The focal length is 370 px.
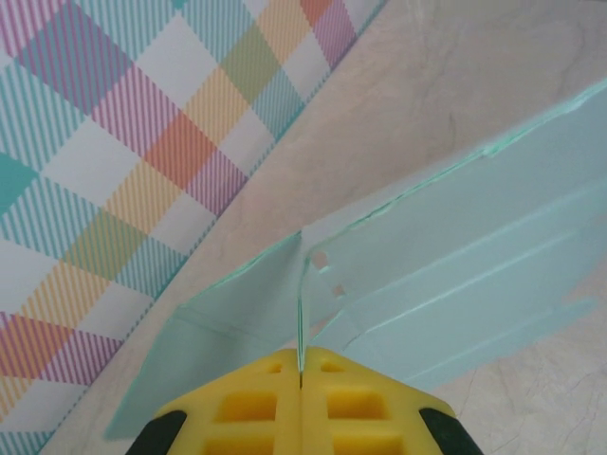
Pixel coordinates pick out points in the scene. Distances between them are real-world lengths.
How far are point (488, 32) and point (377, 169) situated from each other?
28.1 cm

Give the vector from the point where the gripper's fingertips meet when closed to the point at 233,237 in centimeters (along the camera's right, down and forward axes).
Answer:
(-10.5, -2.1, 51.2)

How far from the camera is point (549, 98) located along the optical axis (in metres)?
0.48

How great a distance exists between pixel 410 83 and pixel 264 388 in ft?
2.00

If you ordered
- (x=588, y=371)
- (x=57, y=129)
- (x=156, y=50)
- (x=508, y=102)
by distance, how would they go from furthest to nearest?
(x=508, y=102) → (x=156, y=50) → (x=57, y=129) → (x=588, y=371)

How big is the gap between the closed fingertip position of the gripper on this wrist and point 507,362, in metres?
0.37

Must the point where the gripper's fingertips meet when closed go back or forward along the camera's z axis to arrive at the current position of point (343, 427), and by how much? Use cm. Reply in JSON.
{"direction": "back", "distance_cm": 3.4}

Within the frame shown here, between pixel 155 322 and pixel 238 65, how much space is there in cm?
42.4

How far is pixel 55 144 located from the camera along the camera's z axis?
43.6 centimetres

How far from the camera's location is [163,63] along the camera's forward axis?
485 millimetres

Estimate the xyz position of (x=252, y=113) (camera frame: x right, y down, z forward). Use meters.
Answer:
(-0.075, -0.192, 0.619)

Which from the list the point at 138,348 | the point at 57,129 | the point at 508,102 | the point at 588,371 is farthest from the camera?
the point at 138,348

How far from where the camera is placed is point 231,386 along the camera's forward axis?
0.233ft

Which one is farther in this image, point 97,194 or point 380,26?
point 380,26

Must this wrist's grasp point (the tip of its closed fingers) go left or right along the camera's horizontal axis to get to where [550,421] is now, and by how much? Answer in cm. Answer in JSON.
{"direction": "right", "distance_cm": 23.4}

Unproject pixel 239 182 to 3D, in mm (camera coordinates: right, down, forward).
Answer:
(-104, -82, 659)

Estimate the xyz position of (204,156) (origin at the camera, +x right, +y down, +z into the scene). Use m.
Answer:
(-0.148, -0.113, 0.587)

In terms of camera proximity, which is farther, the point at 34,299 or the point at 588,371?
the point at 34,299

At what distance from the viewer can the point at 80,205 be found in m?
0.48

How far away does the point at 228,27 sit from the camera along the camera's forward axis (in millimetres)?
526

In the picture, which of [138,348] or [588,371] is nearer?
[588,371]

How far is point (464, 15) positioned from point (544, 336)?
0.52m

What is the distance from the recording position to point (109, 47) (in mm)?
434

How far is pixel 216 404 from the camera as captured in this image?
6.6 centimetres

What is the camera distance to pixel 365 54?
2.178 ft

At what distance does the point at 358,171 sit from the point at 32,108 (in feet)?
1.36

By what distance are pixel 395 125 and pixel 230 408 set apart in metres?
0.56
